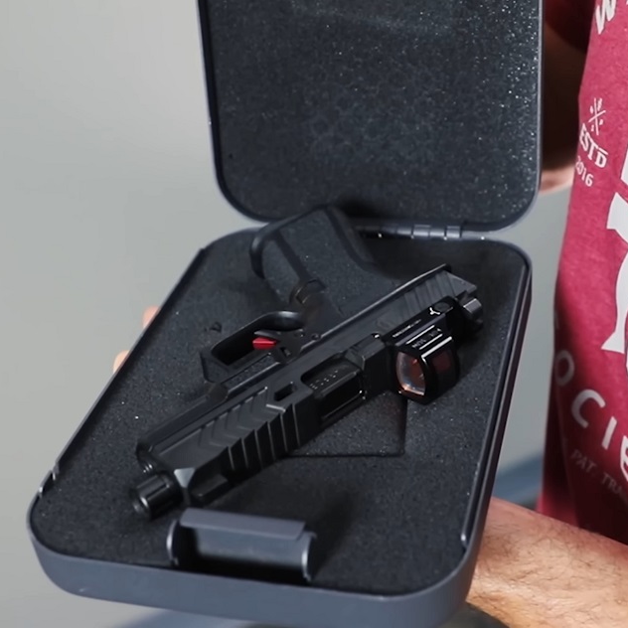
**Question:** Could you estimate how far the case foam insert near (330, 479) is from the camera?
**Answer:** Its depth is about 0.43 meters.

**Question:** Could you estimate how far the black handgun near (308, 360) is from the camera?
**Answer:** Its depth is about 0.45 meters.

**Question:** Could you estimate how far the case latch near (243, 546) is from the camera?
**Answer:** Its depth is about 0.39 meters.

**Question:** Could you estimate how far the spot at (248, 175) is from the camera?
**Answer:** Its depth is about 0.55 meters.

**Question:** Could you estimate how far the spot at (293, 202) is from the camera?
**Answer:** Its depth is about 0.56 meters.

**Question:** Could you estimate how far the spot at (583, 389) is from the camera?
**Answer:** Its depth is about 0.49 meters.

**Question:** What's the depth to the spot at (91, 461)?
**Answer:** I'd say 0.44 meters.

